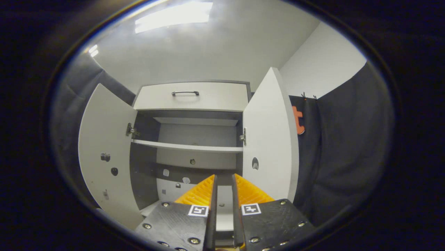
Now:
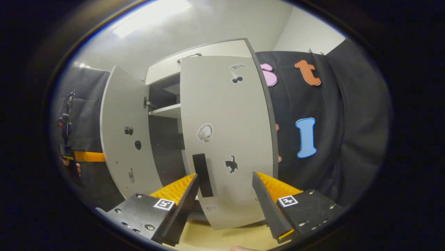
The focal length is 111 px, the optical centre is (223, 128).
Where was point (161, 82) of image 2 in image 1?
[150, 111]
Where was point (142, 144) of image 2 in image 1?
[119, 171]
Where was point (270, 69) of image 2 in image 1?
hidden
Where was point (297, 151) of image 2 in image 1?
hidden
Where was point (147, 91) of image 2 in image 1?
[134, 116]
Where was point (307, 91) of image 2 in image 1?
hidden
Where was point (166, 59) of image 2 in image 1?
[161, 84]
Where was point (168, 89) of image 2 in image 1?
[157, 118]
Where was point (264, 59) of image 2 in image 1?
hidden
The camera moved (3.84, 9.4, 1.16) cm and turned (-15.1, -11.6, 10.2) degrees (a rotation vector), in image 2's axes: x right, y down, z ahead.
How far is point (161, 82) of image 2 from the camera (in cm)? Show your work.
In image 1: (150, 111)
Lens distortion: too large to triangulate
Estimated depth ≈ 41.6 cm
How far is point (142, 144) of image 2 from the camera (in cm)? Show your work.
In image 1: (119, 171)
Lens distortion: too large to triangulate
Estimated depth ≈ 36.5 cm
